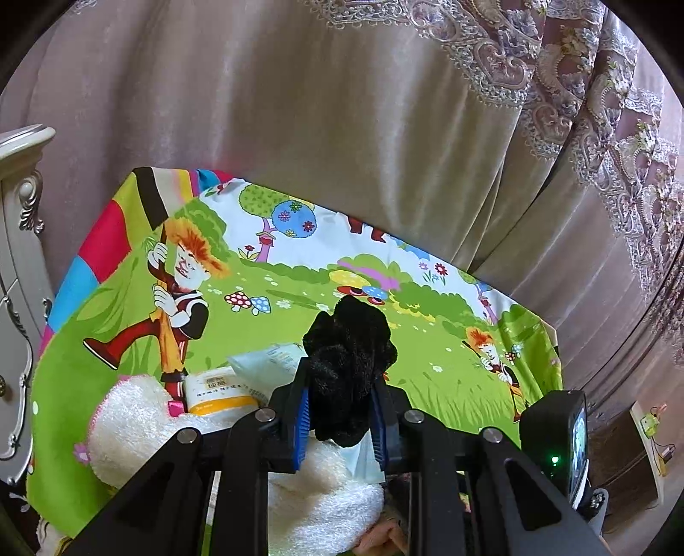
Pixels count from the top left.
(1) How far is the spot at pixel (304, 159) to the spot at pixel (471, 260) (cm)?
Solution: approx. 51.7 cm
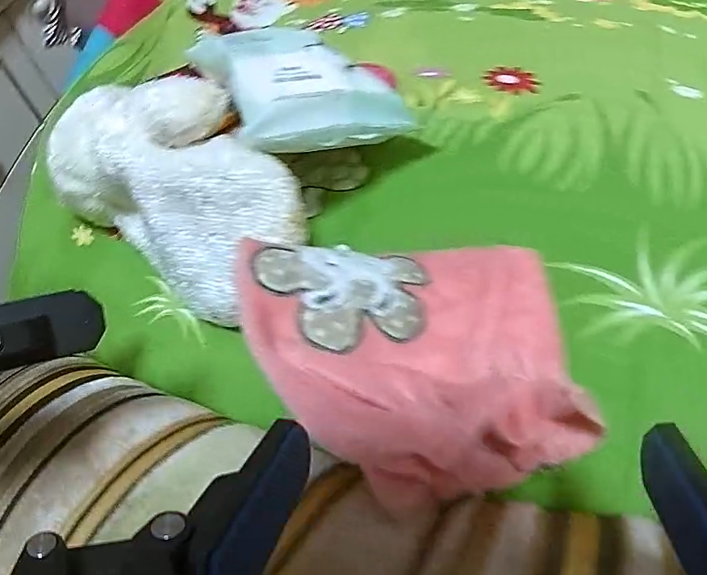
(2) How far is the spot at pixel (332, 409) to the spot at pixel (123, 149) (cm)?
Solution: approx. 17.2 cm
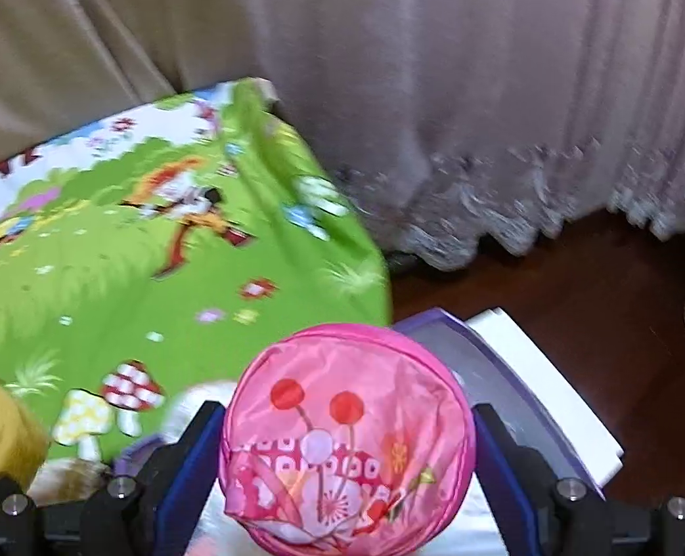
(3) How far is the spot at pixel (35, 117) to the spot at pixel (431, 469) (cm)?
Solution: approx. 80.6 cm
